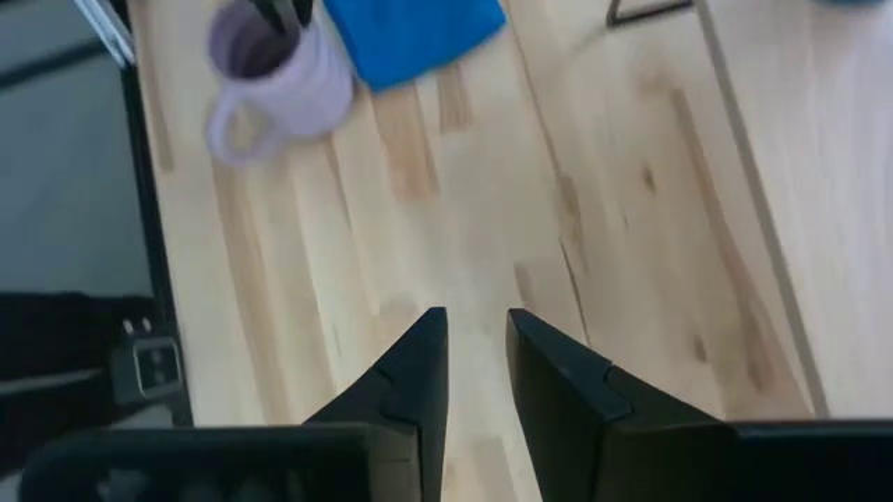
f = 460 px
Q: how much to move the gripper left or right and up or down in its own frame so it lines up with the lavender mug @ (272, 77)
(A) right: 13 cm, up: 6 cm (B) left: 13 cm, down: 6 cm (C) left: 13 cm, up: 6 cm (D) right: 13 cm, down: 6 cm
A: (C)
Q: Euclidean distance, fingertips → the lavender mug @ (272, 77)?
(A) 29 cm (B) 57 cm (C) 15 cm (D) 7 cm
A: (A)
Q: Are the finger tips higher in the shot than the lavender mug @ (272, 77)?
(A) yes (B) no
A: (B)
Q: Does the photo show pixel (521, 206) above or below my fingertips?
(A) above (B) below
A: (A)
